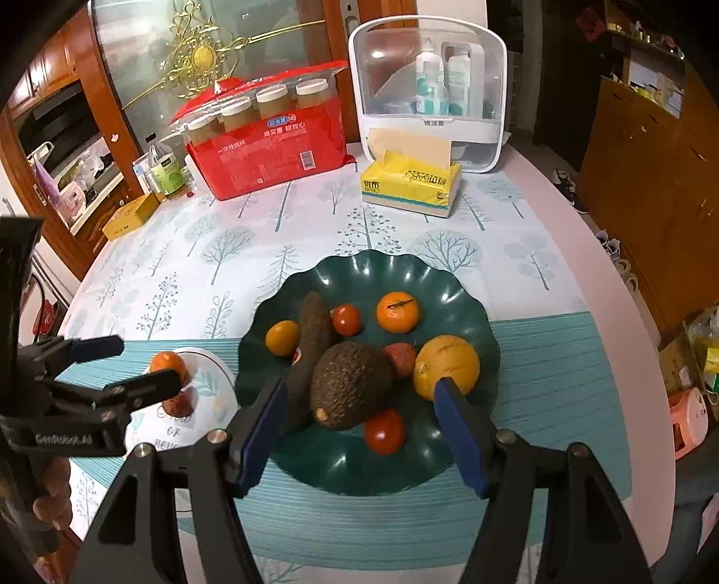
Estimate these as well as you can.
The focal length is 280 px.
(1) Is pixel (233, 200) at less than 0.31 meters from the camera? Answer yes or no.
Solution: no
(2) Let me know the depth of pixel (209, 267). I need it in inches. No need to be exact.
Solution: 14
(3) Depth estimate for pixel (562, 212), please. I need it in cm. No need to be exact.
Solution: 35
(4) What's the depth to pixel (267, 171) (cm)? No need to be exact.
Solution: 45
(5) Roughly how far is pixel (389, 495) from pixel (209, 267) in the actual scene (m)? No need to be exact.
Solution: 0.38
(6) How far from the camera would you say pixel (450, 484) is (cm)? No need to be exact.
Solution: 18
